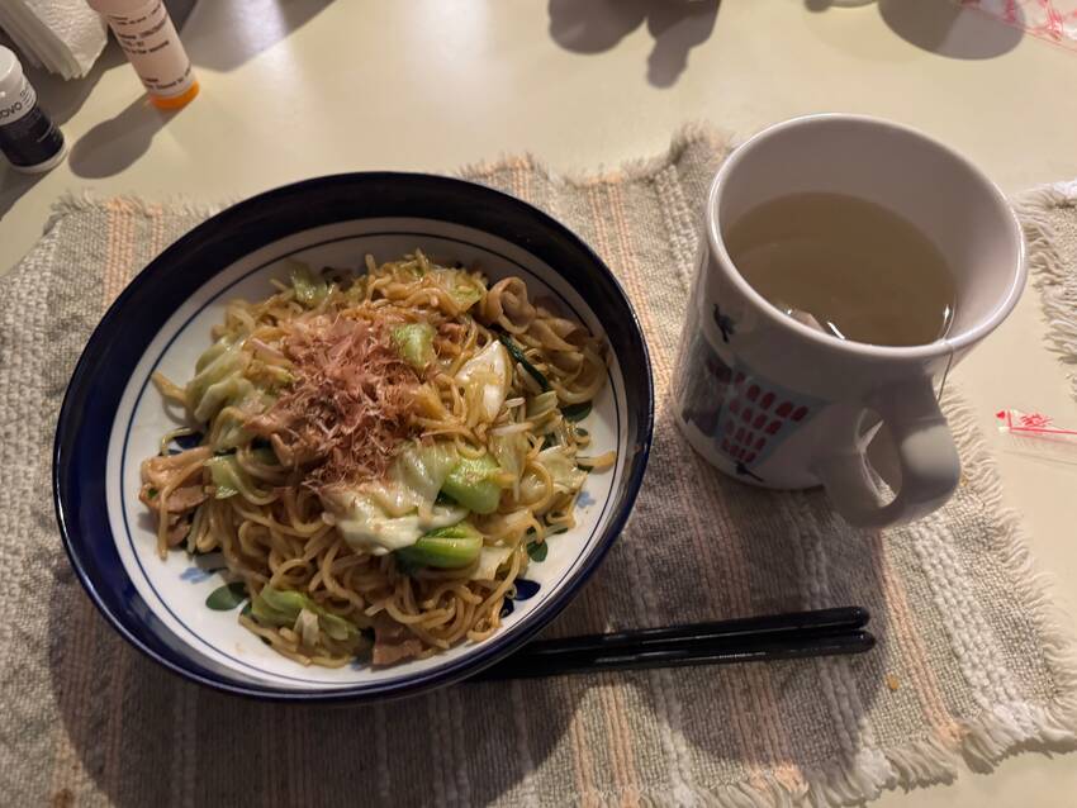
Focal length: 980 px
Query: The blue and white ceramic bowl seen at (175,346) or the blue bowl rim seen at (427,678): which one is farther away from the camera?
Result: Probably the blue and white ceramic bowl.
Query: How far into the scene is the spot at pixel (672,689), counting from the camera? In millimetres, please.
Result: It's 318 millimetres away.
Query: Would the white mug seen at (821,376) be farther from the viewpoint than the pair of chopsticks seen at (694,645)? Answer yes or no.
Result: No.
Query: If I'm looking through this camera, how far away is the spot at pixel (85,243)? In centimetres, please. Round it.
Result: It's about 42 centimetres away.
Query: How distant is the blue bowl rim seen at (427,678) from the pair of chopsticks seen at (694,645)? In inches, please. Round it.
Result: Around 4 inches, point to point.
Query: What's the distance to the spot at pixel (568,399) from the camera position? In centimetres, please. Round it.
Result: About 35 centimetres from the camera.
